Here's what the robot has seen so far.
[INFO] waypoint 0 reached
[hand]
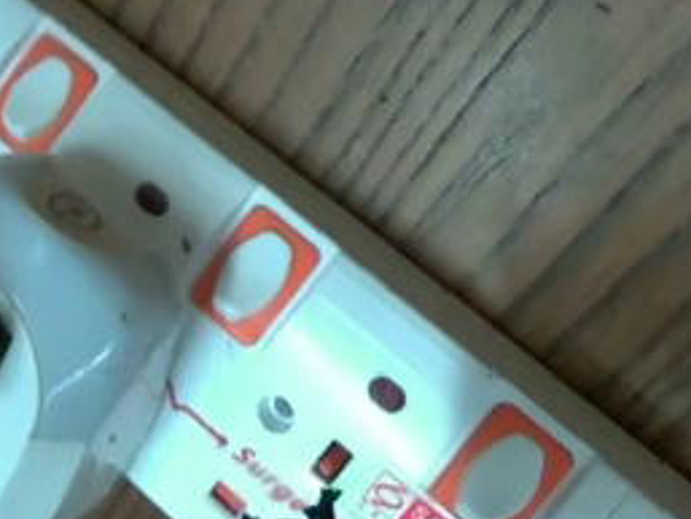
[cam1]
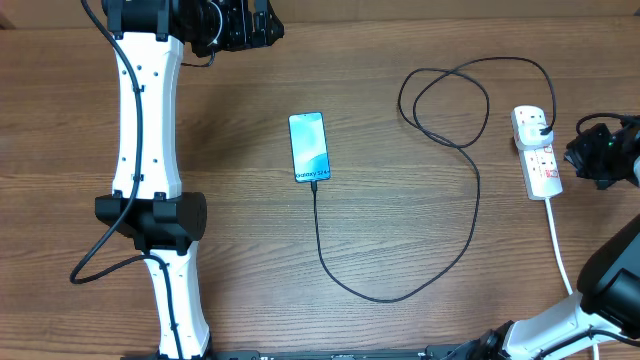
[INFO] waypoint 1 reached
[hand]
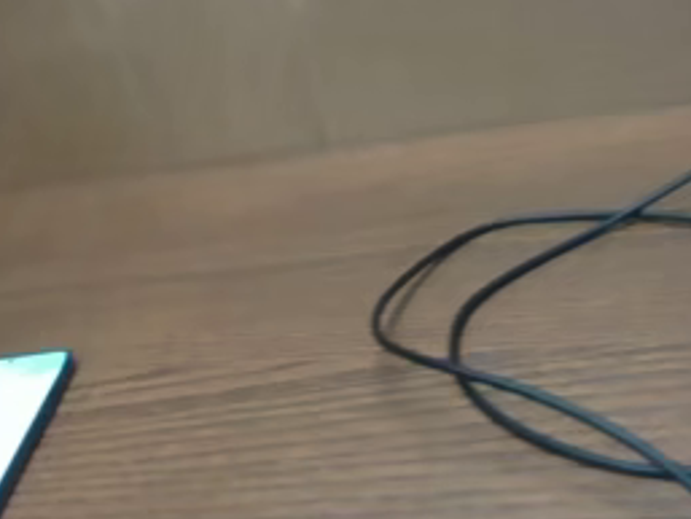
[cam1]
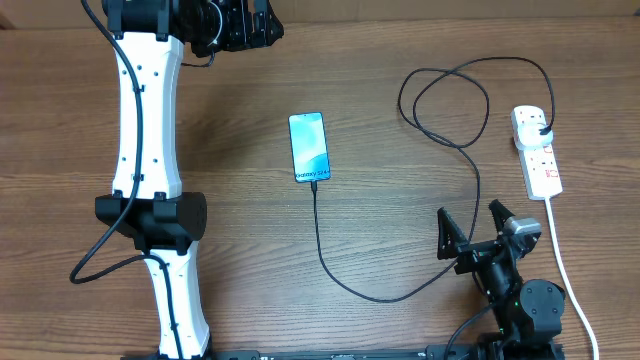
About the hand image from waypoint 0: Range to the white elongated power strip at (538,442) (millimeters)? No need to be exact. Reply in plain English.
145 millimeters, roughly.
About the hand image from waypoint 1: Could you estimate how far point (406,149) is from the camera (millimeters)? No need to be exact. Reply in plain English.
I'd say 624 millimeters.
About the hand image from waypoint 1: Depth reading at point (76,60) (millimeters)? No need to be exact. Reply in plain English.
That's 657 millimeters.
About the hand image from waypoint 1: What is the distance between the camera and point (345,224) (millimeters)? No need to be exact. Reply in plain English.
Depth: 547 millimeters.
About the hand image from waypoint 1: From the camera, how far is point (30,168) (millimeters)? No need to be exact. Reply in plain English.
Looks like 715 millimeters.
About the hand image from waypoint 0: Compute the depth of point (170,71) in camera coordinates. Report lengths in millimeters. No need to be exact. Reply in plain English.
Looks like 177 millimeters.
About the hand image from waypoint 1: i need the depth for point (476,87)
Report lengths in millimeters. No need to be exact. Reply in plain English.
Close to 615 millimeters.
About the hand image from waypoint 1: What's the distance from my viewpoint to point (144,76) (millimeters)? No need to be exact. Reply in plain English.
It's 654 millimeters away.
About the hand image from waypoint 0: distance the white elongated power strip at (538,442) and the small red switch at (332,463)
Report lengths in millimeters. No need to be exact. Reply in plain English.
I get 36 millimeters.
